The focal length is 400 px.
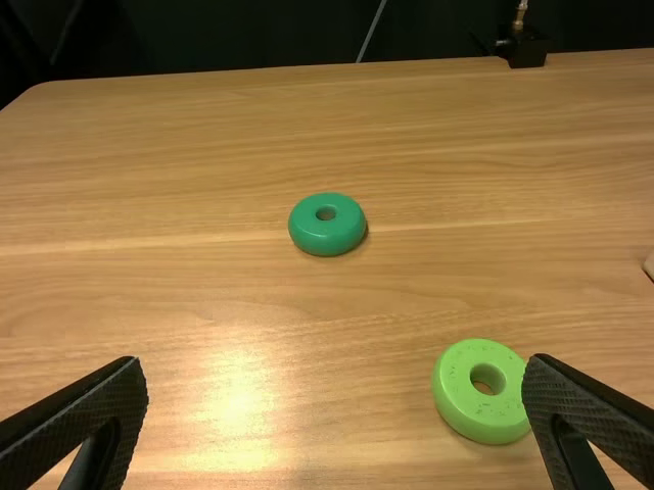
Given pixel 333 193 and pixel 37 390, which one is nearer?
pixel 37 390

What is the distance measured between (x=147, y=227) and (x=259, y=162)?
0.120 meters

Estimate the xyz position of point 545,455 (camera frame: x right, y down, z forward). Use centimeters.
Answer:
(4.0, 4.0, 7.4)

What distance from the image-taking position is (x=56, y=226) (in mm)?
330

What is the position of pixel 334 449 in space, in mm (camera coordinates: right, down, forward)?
(2, 102, 195)

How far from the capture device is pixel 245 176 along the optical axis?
372 millimetres

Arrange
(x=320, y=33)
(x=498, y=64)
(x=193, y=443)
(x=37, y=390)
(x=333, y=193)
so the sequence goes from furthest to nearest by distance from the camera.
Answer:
(x=320, y=33) > (x=498, y=64) > (x=333, y=193) > (x=37, y=390) > (x=193, y=443)

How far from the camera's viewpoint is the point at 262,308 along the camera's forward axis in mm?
260

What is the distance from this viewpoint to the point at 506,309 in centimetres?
25.1

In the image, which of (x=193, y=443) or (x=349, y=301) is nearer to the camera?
(x=193, y=443)

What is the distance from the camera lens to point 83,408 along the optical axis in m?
0.066

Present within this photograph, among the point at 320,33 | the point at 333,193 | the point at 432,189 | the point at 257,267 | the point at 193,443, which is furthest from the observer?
the point at 320,33

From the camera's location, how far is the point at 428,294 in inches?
10.34

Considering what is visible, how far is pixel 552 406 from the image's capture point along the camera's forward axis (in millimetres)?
71

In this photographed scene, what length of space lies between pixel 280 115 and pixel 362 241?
0.225 metres

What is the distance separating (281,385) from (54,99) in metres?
0.523

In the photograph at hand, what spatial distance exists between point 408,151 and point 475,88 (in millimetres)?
175

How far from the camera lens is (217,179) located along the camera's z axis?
0.369 m

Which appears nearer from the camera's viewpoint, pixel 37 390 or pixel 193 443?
pixel 193 443

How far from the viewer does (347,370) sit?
22.6 centimetres

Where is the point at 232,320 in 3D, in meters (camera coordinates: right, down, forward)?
(-0.062, 0.049, 0.255)

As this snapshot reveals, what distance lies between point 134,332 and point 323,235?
0.451 feet

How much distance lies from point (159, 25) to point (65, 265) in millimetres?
422
